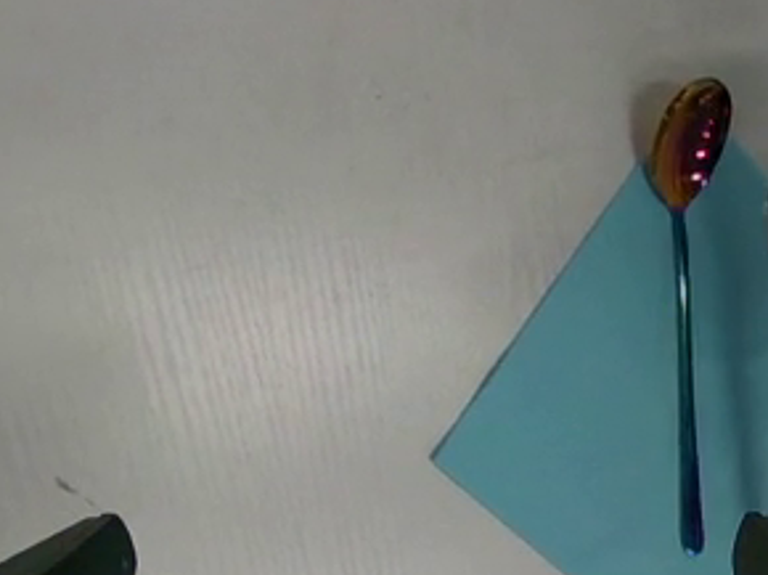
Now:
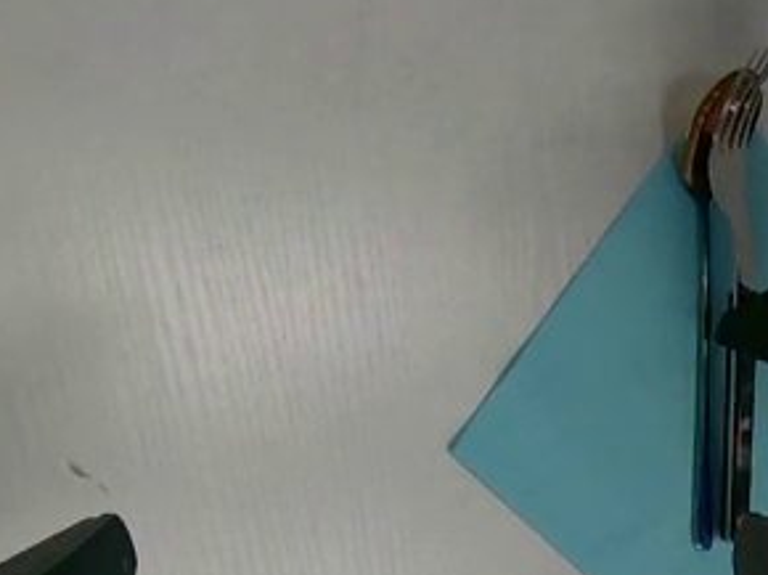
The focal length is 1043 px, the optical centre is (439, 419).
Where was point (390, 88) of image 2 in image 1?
[361, 110]
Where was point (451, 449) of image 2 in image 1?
[433, 458]
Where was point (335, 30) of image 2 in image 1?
[304, 56]
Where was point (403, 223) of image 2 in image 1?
[378, 240]
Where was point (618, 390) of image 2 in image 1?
[600, 398]
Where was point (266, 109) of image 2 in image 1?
[239, 134]
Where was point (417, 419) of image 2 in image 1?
[398, 430]
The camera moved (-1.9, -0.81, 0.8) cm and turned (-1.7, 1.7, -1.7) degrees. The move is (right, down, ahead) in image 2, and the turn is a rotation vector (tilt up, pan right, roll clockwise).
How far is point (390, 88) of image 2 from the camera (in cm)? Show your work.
In image 1: (361, 110)
Lens distortion: small
With the camera's turn undone = (361, 110) rotated by (1.7, -1.7, 1.7) degrees = (339, 73)
Disparity in x = 339 - 390 = -51 px
Pixels from centre = 339 - 439 = -100 px
Depth = (focal length * move right - pixels from centre * move ahead) / disparity = (1043 * (-1.9) - (-100) * 0.8) / (-51) = (-1981.7 - (-80)) / (-51) = -1901.7 / (-51) = 37.3 cm
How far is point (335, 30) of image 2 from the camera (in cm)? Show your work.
In image 1: (304, 56)
Lens distortion: small
With the camera's turn undone = (304, 56) rotated by (1.7, -1.7, 1.7) degrees = (282, 15)
Disparity in x = 282 - 335 = -53 px
Pixels from centre = 282 - 439 = -157 px
Depth = (focal length * move right - pixels from centre * move ahead) / disparity = (1043 * (-1.9) - (-157) * 0.8) / (-53) = (-1981.7 - (-125.6)) / (-53) = -1856.1 / (-53) = 35.0 cm
